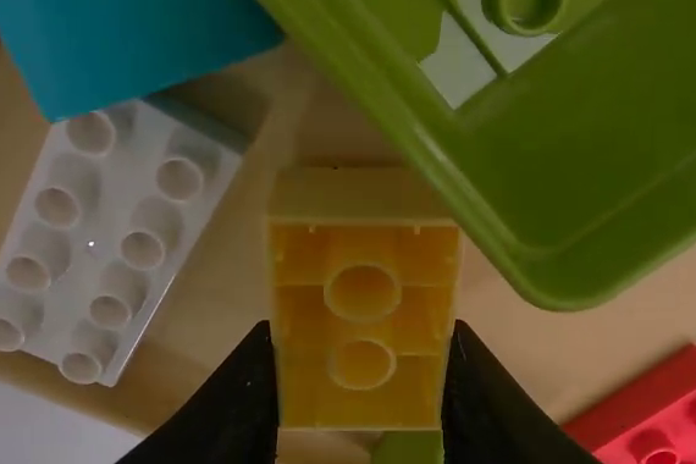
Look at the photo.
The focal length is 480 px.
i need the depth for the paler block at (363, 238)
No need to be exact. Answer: Roughly 8 cm.
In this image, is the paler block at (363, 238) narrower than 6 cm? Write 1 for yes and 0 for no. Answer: 1
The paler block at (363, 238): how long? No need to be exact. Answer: I'd guess 5 cm.
